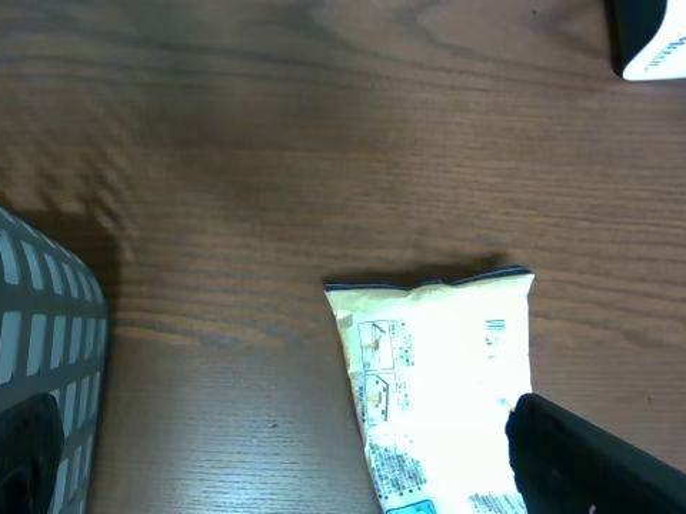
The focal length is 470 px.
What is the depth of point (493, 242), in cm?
33.6
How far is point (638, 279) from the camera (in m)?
0.333
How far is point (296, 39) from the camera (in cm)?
35.9
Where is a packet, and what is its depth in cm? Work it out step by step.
Position in the image: (435, 336)
Endpoints: (352, 389), (530, 389)
Size in pixels = 530 - 352 = 178 px
Real size ≈ 11.4 cm
Depth = focal length × real size / size in pixels = 470 × 11.4 / 178 = 30.1 cm
